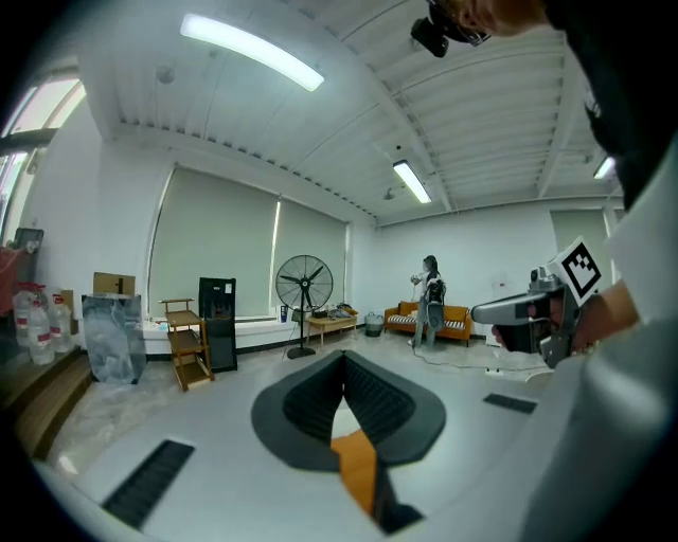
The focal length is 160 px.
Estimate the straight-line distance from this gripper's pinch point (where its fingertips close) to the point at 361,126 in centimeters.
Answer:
226.4

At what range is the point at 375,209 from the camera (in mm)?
3692

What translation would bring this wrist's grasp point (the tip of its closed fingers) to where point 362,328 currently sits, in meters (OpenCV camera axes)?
(0.580, 1.288, 3.509)

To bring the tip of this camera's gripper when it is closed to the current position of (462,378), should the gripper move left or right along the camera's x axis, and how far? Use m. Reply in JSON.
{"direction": "right", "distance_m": 1.398}

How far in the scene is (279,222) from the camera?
262.2 centimetres

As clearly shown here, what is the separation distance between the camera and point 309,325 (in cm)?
261.6

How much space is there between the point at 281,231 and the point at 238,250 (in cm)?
79.4

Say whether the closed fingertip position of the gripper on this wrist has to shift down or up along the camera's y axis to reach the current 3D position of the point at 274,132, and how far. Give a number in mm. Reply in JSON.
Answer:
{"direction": "up", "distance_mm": 1835}

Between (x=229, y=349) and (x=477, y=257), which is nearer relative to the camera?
(x=229, y=349)

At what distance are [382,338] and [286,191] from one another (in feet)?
10.815

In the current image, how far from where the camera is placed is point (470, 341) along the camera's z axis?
237.1cm

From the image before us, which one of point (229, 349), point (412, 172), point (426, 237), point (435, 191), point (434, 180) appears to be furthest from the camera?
point (426, 237)

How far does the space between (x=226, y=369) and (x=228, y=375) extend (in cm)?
9.9

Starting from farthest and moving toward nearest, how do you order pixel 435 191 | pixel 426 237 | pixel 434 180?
pixel 426 237 > pixel 435 191 > pixel 434 180

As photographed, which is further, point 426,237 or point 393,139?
point 426,237

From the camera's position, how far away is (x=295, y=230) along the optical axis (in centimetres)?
283.8

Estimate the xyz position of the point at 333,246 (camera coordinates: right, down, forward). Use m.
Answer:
(-0.104, -0.571, 3.487)

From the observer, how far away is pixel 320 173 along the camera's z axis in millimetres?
2461

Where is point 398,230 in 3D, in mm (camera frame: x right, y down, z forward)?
(1565, -1074, 3885)

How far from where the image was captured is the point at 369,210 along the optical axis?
12.390 ft

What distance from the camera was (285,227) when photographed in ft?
8.886

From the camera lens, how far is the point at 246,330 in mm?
1996

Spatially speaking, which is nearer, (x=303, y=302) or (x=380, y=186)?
(x=303, y=302)

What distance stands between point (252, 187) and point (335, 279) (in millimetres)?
2401

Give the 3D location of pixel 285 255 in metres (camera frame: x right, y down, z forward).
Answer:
(-0.912, -0.285, 2.699)

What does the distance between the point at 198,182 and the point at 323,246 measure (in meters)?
2.462

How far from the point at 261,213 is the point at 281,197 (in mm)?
510
